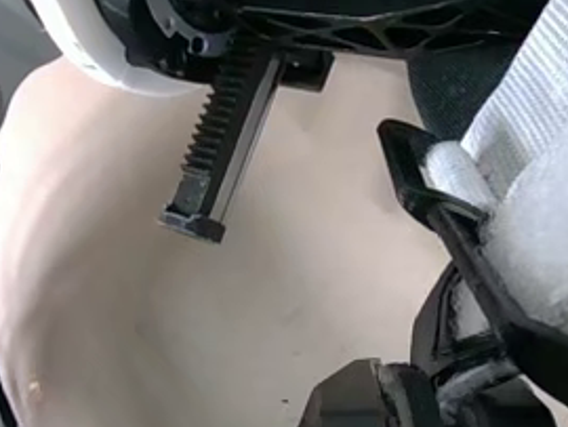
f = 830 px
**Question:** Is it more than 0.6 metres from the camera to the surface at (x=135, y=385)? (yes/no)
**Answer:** no

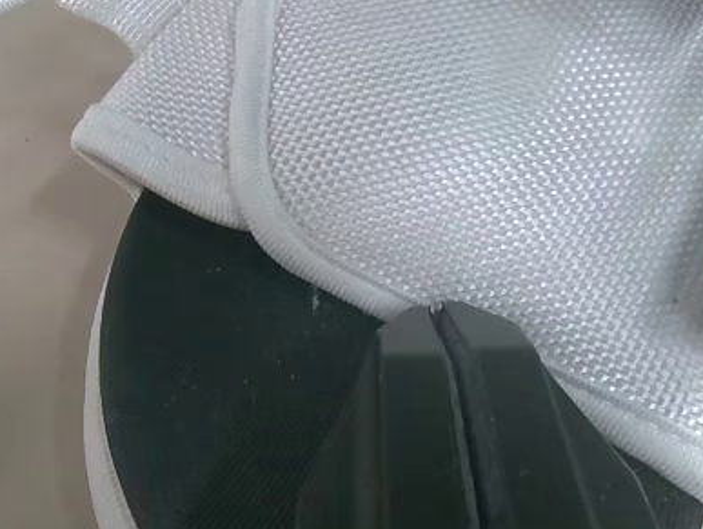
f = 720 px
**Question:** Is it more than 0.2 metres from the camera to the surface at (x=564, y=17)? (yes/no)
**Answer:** no

